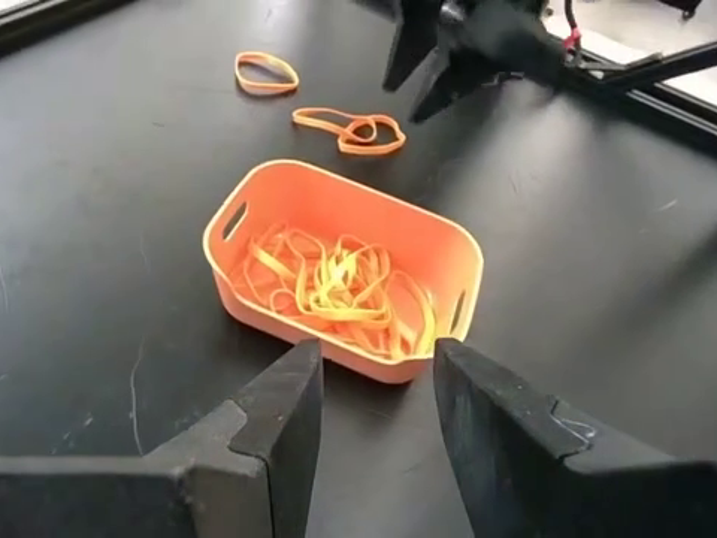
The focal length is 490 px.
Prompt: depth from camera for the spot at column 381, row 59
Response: Approximately 52.7 centimetres.

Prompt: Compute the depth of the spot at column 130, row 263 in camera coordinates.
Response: Approximately 30.8 centimetres.

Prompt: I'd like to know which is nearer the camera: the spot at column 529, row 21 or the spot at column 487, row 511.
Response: The spot at column 487, row 511.

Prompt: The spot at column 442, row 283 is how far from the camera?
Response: Approximately 32.3 centimetres.

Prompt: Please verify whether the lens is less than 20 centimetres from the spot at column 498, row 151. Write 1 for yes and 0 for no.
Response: 0

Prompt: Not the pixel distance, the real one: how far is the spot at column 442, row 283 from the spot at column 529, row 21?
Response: Approximately 16.5 centimetres.

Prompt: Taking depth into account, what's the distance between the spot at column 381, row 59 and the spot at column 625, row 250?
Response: Approximately 31.1 centimetres.

